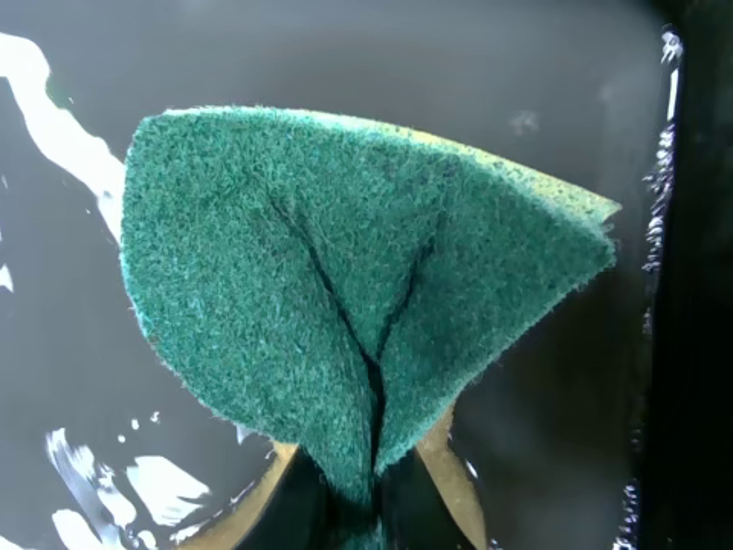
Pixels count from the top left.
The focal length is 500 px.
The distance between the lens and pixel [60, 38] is 10.1 cm.
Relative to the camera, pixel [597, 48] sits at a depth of 10.8 cm.
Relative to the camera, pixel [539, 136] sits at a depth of 10.8 cm.
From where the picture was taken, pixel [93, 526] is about 10.8 cm away.
